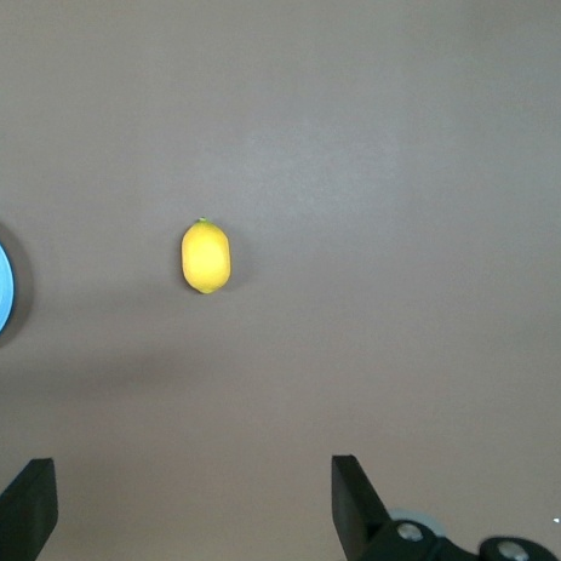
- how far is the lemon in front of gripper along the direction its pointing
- around 402 millimetres
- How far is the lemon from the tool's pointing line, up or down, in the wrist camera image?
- up by 73 millimetres
